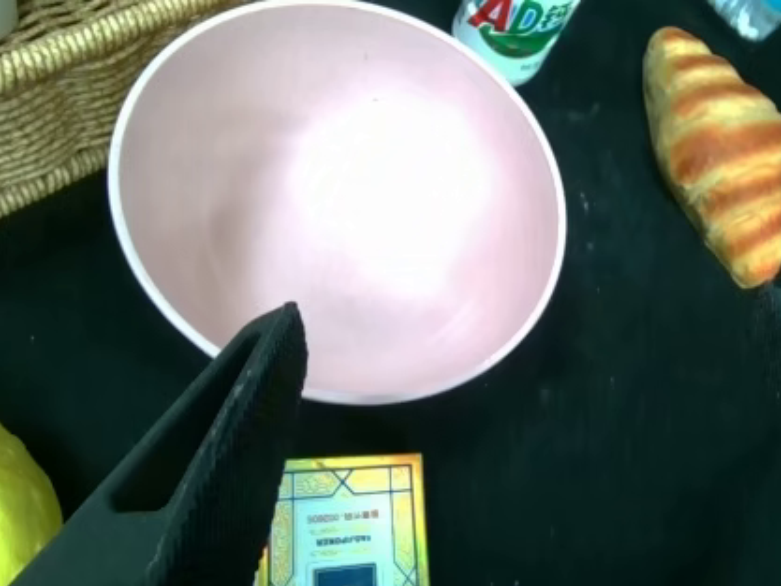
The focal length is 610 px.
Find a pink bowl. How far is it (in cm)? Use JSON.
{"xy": [334, 180], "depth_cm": 26.0}
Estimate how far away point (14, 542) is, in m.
0.162
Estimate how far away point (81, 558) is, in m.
0.065
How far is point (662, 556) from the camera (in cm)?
26.8
